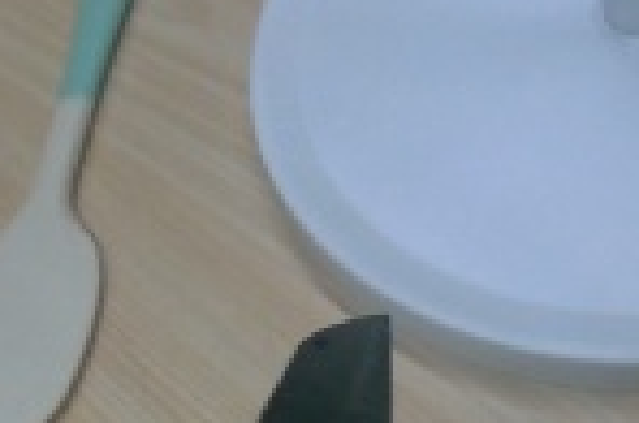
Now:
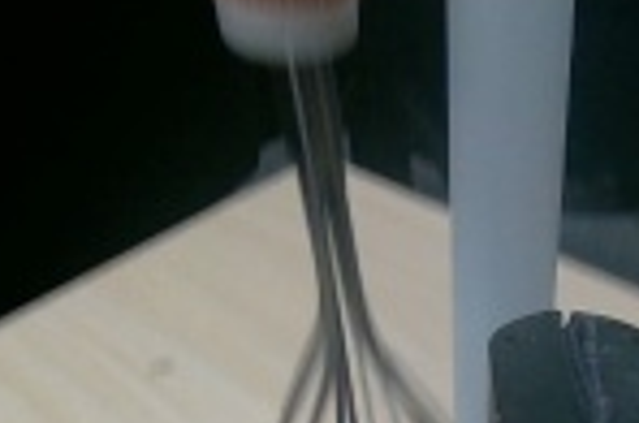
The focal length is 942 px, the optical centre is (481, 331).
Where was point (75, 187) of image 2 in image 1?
out of view
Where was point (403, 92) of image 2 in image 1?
out of view
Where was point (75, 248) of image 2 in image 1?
out of view
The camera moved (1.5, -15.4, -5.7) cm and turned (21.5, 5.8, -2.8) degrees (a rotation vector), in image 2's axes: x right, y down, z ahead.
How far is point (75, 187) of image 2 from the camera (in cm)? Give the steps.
In image 1: out of view, so can't triangulate
Depth ≈ 141.6 cm
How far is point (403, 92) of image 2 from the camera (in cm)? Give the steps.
In image 1: out of view, so can't triangulate
Depth ≈ 161.8 cm
